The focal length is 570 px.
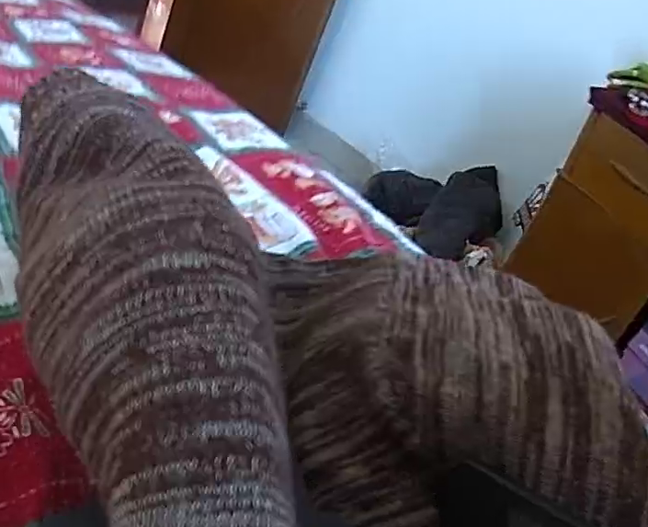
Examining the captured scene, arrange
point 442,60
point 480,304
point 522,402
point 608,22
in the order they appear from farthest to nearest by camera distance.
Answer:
point 442,60 > point 608,22 > point 480,304 > point 522,402

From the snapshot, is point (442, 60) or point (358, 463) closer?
point (358, 463)

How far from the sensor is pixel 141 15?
11.569ft

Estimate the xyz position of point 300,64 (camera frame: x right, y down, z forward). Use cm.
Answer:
(-7.0, -80.8, 220.1)

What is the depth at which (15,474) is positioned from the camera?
0.166 m

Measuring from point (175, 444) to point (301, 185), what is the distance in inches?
15.06

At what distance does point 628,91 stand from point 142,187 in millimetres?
1196

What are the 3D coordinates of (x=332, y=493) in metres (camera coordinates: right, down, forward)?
(0.004, 0.055, 0.129)

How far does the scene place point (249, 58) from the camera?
2368 millimetres

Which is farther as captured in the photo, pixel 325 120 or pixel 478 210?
pixel 325 120

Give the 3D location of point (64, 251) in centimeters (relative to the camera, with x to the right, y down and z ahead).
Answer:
(-5.1, -0.3, 10.4)

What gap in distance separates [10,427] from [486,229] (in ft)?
5.068

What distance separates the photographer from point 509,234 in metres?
1.780

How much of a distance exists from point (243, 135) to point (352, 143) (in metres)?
1.750

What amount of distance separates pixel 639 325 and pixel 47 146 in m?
1.317

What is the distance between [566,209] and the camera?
116.4cm

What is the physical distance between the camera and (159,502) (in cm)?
7.0

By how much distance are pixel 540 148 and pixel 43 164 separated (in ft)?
5.914

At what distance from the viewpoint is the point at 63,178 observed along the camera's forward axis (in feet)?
0.425

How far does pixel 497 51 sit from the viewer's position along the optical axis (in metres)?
1.746

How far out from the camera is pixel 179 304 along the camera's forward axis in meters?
0.094

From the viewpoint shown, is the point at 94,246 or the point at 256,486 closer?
the point at 256,486

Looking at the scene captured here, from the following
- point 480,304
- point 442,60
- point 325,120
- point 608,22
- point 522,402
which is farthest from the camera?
point 325,120
